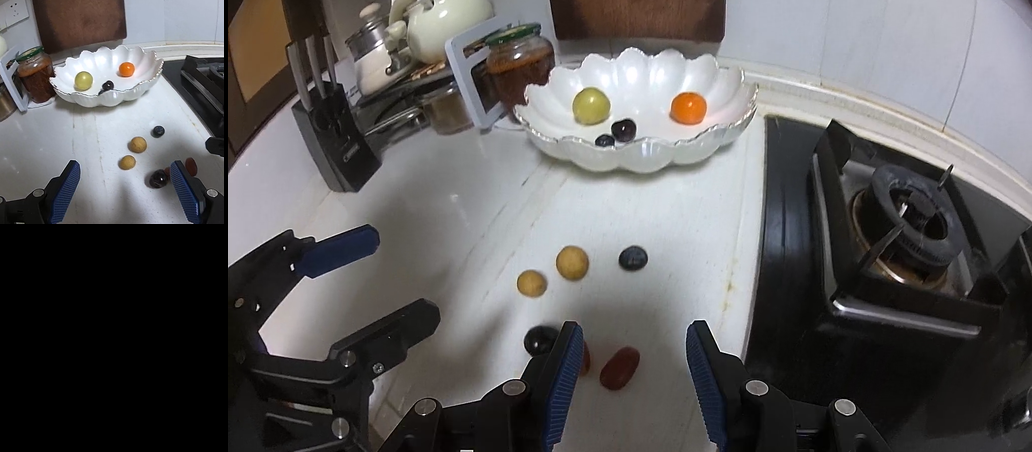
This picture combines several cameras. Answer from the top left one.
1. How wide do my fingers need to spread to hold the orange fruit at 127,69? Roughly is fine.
4cm.
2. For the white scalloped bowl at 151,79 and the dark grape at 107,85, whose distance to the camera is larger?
The dark grape.
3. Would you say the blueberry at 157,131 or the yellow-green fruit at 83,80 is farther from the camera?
The yellow-green fruit.
